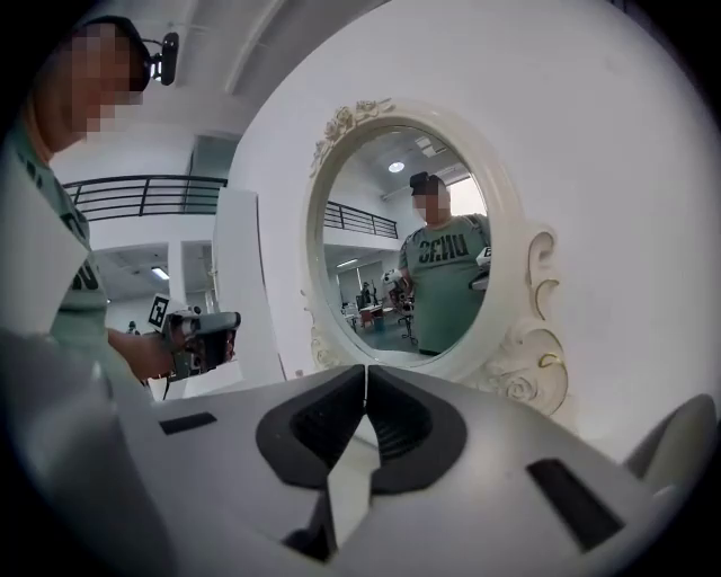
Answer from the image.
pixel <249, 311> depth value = 34 in
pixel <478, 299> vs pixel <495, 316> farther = pixel <478, 299>
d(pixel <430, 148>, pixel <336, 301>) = 18 in
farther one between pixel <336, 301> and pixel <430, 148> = pixel <336, 301>
